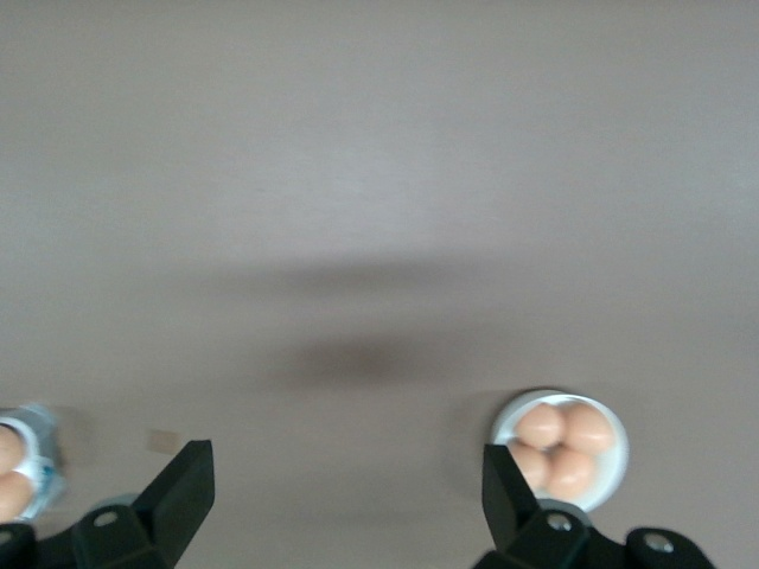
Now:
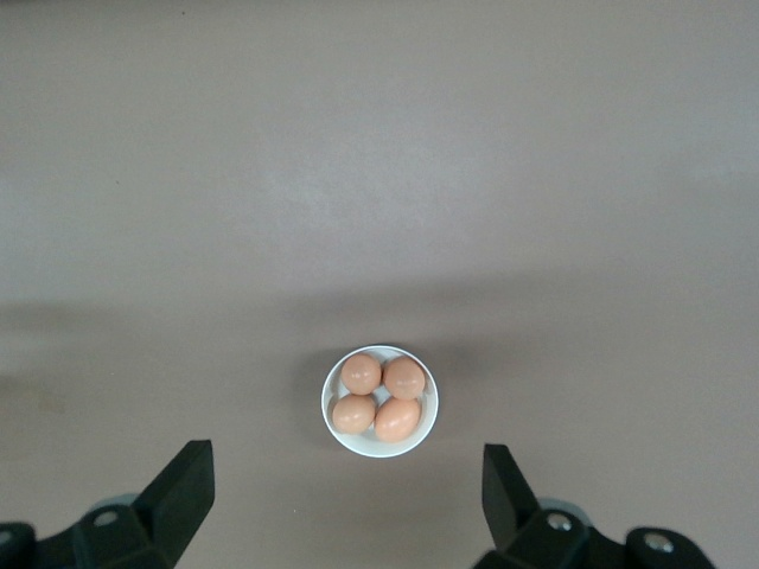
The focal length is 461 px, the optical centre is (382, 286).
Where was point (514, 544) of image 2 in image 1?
on the gripper
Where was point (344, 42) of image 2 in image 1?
[537, 46]
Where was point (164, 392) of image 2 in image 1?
[295, 434]
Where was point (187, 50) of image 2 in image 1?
[357, 41]
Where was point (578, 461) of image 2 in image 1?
[739, 518]
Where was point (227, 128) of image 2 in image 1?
[395, 135]
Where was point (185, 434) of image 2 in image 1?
[315, 481]
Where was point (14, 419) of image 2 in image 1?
[115, 458]
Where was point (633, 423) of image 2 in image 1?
out of view
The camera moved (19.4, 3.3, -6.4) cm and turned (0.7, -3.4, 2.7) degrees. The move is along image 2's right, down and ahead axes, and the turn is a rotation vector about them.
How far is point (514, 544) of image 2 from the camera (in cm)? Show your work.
In image 1: it moves with the camera, so can't triangulate
Depth ≈ 9.8 cm
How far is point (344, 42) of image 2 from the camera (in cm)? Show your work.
In image 1: (537, 46)
Lens distortion: small
Corrected for the turn = (537, 46) rotated by (-0.7, 3.4, -2.7) degrees = (555, 40)
Disparity in x = 555 − 344 = 211 px
Pixels from centre = 555 − 382 = 173 px
Depth = (focal length × move right − pixels from centre × move ahead) ÷ disparity = (461 × 19.4 − 173 × (-6.4)) ÷ 211 = (8943.4 − (-1107.2)) ÷ 211 = 10050.6 ÷ 211 = 47.6 cm
